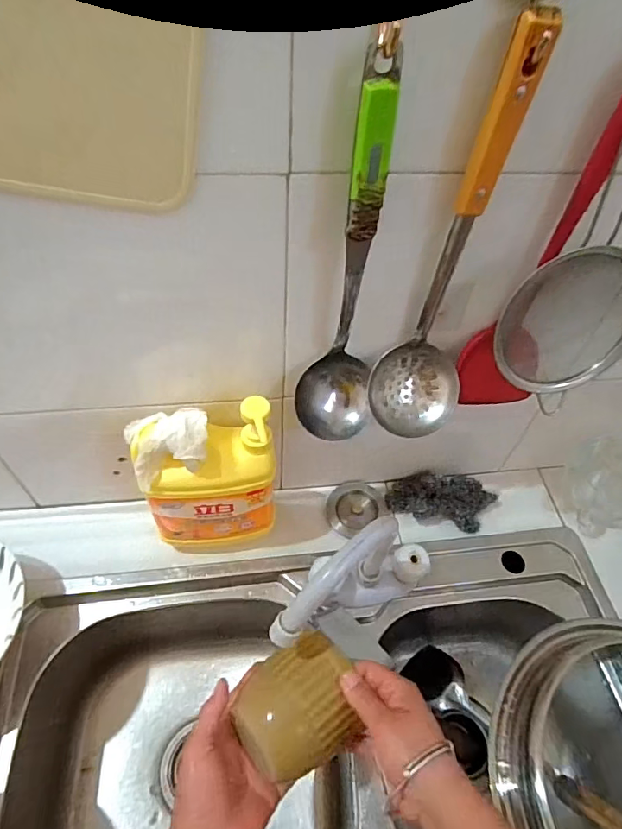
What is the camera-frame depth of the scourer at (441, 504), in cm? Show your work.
Opposite edges: (387, 484), (486, 509)
True size across the line of sight ≈ 14.5 cm
Size in the image = sqrt((486 - 387)^2 + (509 - 484)^2) = 102 px
Focal length ≈ 490 px
Distance from the camera = focal length * true size / size in the image = 490 * 14.5 / 102 = 69.7 cm
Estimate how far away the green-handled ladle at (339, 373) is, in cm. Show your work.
Opposite edges: (378, 25), (339, 441)
True size across the line of sight ≈ 34.6 cm
Size in the image = sqrt((378 - 339)^2 + (441 - 25)^2) = 418 px
Distance from the camera = focal length * true size / size in the image = 490 * 34.6 / 418 = 40.6 cm
